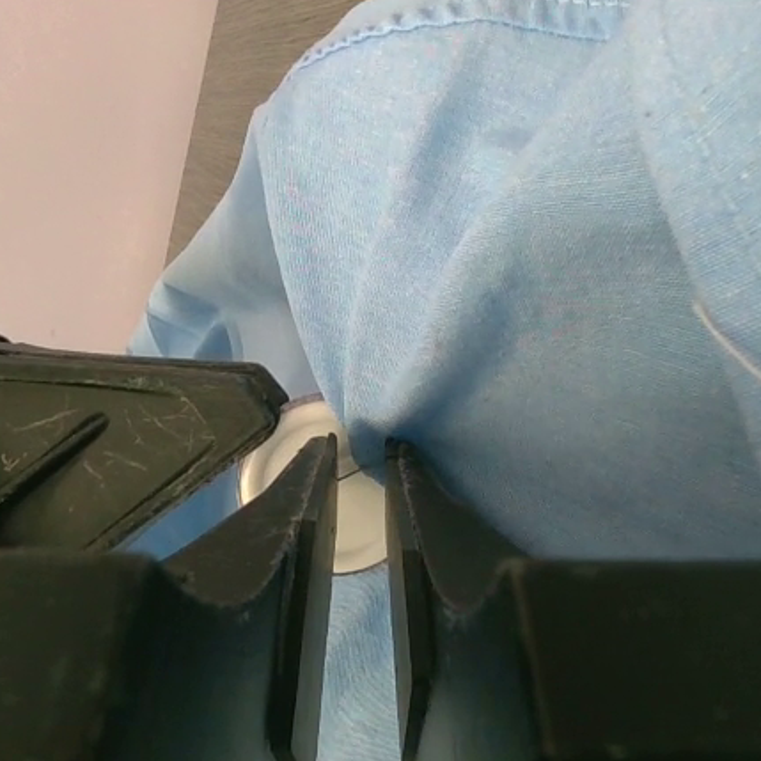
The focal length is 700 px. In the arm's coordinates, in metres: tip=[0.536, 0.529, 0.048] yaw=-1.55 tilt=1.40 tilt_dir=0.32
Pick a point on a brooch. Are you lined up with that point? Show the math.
Brooch: pixel (362, 520)
Where the gripper would land, going straight down: (356, 453)
Error right in the picture ≈ -0.001 m
Error up in the picture ≈ -0.014 m
Picture right, in the arm's axes = (cos(yaw), sin(yaw)) = (cos(-1.55), sin(-1.55)) = (0.021, -1.000)
Picture up, in the arm's axes = (-sin(yaw), cos(yaw)) = (1.000, 0.021)
Move = error right · picture right + error up · picture up = -0.001 · (0.021, -1.000) + (-0.014) · (1.000, 0.021) = (-0.014, 0.001) m
Goal = tip + move = (0.536, 0.529) + (-0.014, 0.001) = (0.522, 0.530) m
Distance to move = √((-0.014)² + 0.001²) = 0.014 m
Lined up (within 0.02 m)? 0.014 < 0.02, so yes
